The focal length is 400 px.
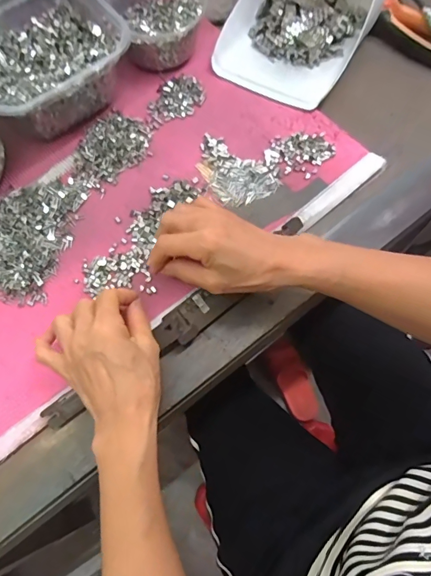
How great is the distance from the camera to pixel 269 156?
0.47 metres

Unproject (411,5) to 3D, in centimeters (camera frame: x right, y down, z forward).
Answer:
(23.4, -33.7, 54.9)

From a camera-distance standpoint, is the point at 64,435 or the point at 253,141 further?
the point at 253,141

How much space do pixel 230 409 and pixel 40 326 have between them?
1.056 feet

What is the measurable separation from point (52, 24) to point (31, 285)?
0.32 m

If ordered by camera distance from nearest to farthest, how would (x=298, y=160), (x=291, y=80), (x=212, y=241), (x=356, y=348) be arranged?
(x=212, y=241), (x=298, y=160), (x=291, y=80), (x=356, y=348)

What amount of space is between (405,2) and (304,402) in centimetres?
79.5

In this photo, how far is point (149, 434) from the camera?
293 millimetres

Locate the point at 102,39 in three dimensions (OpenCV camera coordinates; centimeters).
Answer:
(-12.7, -27.4, 47.1)

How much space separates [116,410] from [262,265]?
16.7 centimetres

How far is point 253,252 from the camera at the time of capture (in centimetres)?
34.7

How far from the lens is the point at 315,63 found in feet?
1.74

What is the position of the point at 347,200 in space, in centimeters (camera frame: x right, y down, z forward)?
(14.3, -9.3, 46.9)

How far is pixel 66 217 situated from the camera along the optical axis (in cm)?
43.7

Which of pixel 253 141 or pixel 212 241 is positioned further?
pixel 253 141

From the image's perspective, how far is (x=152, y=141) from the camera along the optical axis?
481 millimetres

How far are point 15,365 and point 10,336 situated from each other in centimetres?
3.1

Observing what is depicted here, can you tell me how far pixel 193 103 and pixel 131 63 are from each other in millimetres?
98

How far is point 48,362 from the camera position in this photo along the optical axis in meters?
0.33

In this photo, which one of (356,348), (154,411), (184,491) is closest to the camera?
(154,411)

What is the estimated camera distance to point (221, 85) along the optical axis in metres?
0.52

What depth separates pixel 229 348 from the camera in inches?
15.68

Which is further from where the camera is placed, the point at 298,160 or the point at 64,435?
the point at 298,160
